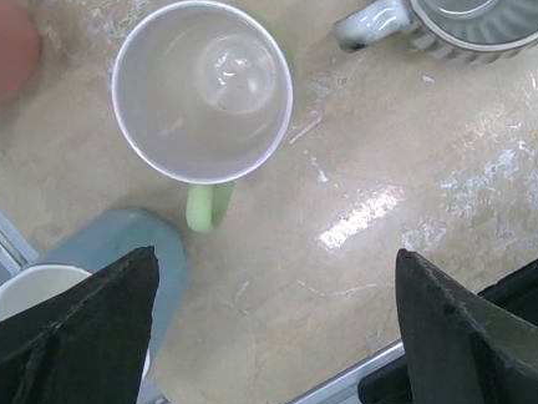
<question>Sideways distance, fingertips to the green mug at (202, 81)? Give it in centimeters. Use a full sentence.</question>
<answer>The lateral shift required before the jaws line up with the green mug at (202, 81) is 5.4cm to the left.</answer>
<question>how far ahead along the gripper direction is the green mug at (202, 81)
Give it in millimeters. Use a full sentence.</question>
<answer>Looking down the gripper's axis, the fingertips are behind the green mug at (202, 81) by 181mm.</answer>
